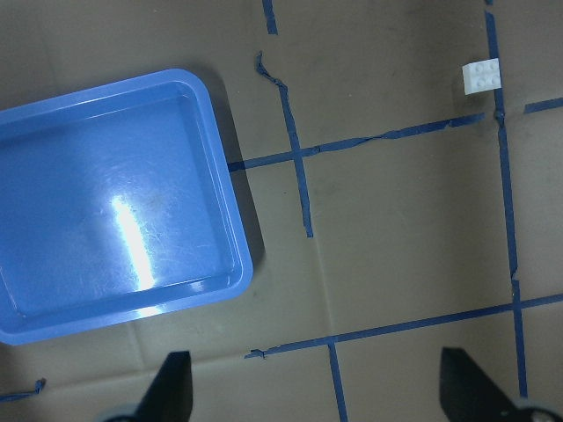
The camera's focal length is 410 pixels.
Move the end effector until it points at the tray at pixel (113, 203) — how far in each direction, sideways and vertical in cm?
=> left by 21 centimetres; up by 3 centimetres
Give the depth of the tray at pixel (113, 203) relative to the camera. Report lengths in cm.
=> 49 centimetres
